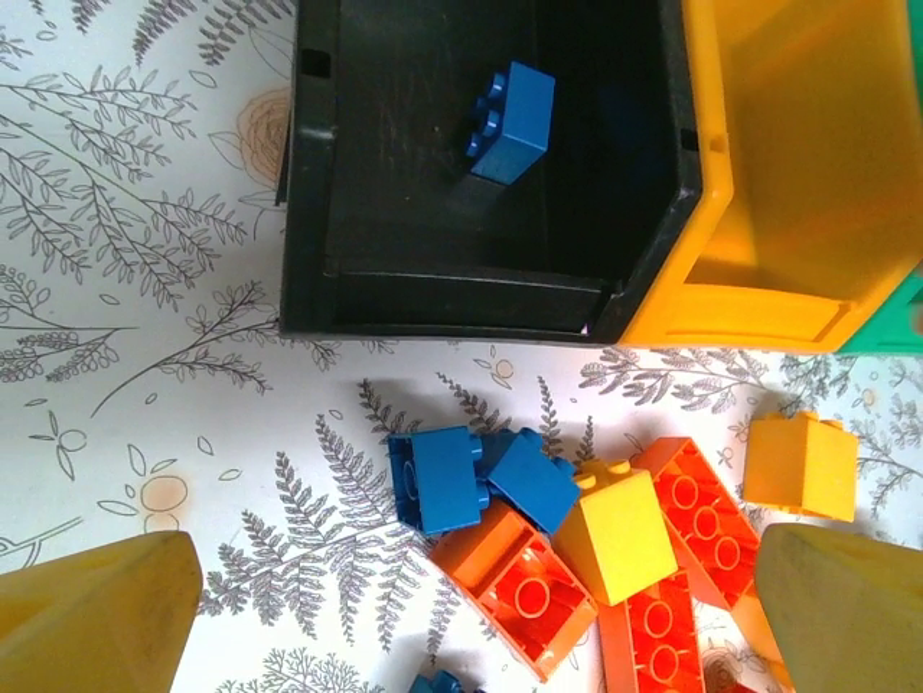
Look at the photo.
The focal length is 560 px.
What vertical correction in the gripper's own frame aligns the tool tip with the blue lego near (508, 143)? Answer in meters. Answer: up by 0.049 m
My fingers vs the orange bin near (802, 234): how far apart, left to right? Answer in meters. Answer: right by 0.155 m
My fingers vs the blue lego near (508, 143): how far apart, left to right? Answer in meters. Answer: right by 0.013 m
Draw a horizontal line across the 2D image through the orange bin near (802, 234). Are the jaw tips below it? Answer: yes
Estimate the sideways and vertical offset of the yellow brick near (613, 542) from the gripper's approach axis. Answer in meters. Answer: right by 0.049 m and down by 0.074 m
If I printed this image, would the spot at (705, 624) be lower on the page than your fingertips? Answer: yes
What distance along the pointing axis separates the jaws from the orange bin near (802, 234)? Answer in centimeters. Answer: 18.8 cm
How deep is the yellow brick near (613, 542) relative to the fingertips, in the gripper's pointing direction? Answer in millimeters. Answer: 77 mm
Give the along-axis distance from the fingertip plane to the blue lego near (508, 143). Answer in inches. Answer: 5.8 in
